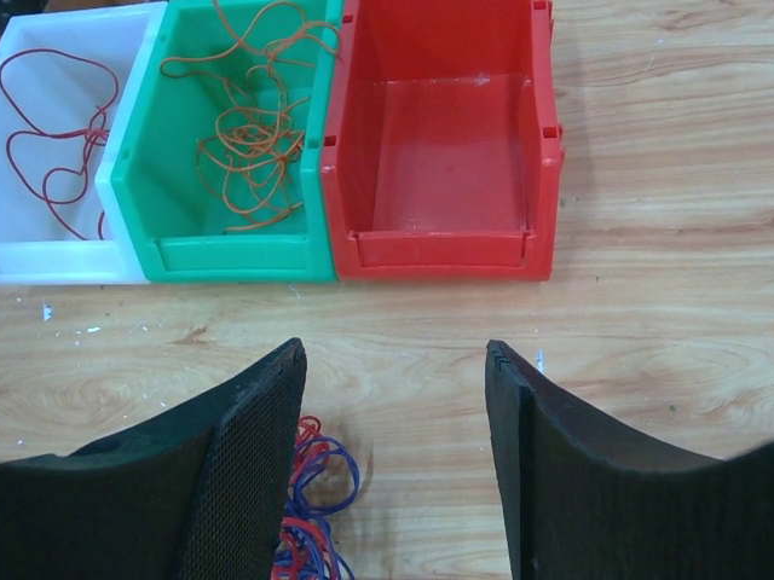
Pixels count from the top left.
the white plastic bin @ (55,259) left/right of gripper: left
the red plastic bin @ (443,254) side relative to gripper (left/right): right
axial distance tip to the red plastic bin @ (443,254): 4.6 inches
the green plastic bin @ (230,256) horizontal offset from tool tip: left 4.1 inches
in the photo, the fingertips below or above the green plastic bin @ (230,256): below
